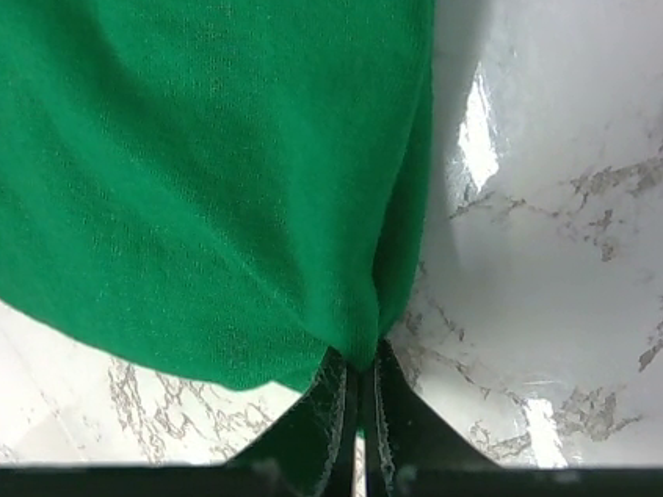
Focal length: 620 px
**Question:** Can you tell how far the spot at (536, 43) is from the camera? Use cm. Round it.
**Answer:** I'd estimate 10 centimetres.

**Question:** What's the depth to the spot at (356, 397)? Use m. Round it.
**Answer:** I'd estimate 0.11 metres.

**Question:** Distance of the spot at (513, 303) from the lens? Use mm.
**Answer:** I'd say 124 millimetres.

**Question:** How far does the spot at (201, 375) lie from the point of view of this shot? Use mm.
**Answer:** Approximately 175 millimetres.

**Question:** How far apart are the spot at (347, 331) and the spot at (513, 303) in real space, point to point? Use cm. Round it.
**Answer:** That's roughly 3 centimetres.

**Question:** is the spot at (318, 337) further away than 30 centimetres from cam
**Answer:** No

